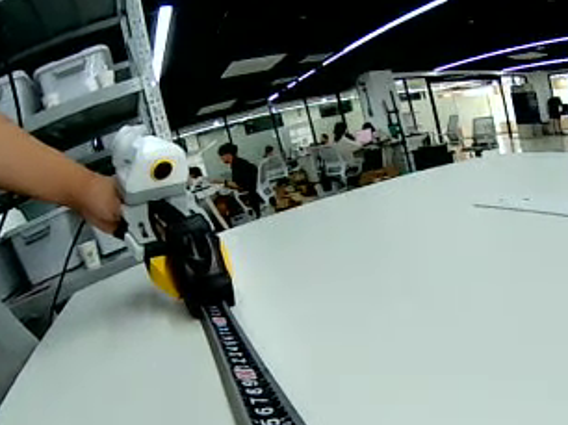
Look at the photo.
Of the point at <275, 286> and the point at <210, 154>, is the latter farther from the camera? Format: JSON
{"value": true}
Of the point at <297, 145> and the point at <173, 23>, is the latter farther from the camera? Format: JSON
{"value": false}
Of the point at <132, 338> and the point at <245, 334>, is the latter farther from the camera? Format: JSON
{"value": false}
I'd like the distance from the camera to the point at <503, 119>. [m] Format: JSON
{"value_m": 5.24}
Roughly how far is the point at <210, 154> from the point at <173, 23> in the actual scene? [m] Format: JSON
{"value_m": 2.43}
